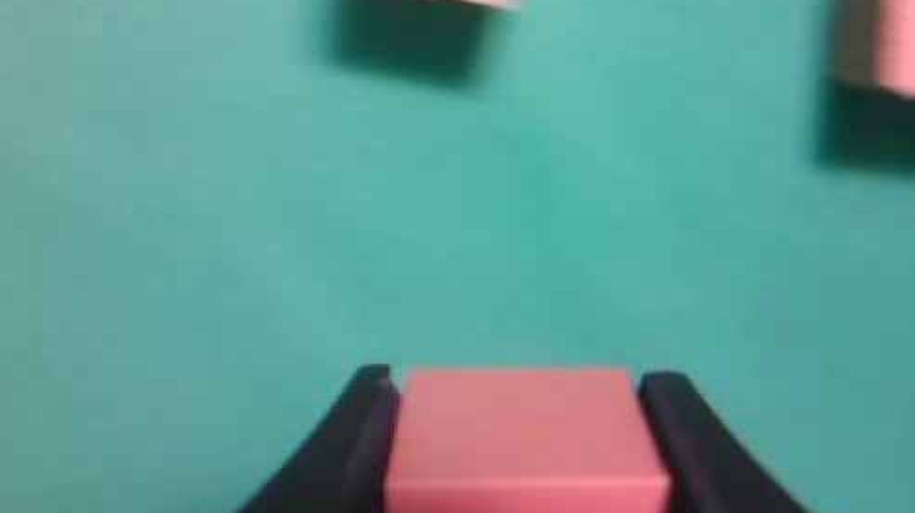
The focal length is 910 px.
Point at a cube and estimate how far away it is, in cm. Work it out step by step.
Position in the image: (527, 484)
Edge pixels: (387, 508), (667, 508)
Size in pixels = 667 - 387 = 280 px
Real size: about 3.0 cm
Distance = focal length * real size / size in pixels = 910 * 3.0 / 280 = 9.8 cm
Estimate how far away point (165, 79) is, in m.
0.183
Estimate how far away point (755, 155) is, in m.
0.183
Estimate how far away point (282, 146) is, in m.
0.185
